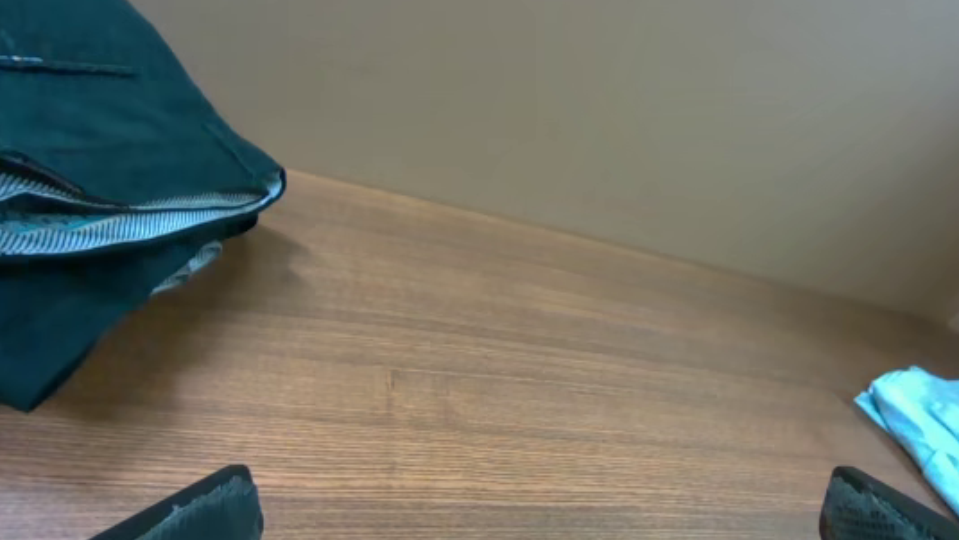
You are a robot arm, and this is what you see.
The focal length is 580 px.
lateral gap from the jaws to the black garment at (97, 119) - left by 23.2 cm
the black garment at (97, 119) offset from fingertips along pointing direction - 23.5 cm
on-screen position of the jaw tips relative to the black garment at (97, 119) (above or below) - below
